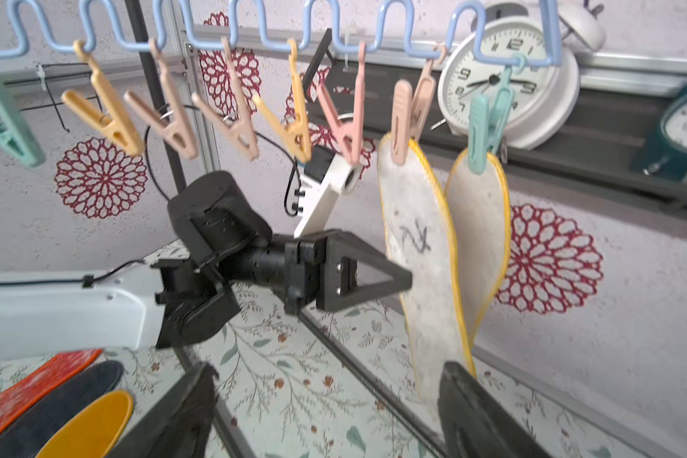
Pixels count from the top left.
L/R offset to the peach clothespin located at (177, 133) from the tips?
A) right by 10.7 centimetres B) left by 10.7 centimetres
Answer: B) left by 10.7 centimetres
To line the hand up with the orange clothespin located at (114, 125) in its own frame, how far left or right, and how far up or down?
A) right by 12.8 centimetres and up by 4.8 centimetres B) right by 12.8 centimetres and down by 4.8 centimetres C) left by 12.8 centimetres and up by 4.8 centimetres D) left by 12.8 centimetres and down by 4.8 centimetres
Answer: C) left by 12.8 centimetres and up by 4.8 centimetres
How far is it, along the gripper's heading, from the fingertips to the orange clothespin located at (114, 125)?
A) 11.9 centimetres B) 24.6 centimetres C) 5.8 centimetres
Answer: A) 11.9 centimetres
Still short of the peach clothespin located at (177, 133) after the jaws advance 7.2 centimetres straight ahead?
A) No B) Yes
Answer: B) Yes
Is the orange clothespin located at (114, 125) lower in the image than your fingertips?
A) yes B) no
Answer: B) no
